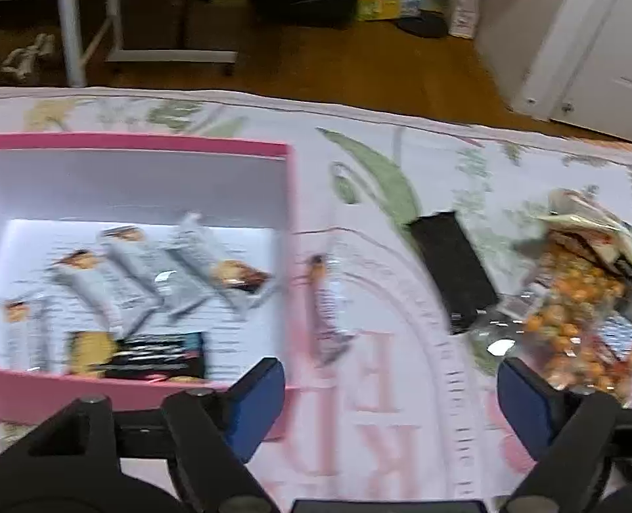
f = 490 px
The camera is separated from the point at x=552, y=65 by one hundred twenty-nine centimetres.
Depth comparison of the point at x=573, y=57 and the point at x=186, y=417: the farther is the point at x=573, y=57.
Of the pair the point at x=348, y=70 and the point at x=452, y=175, the one farther out is the point at x=348, y=70.
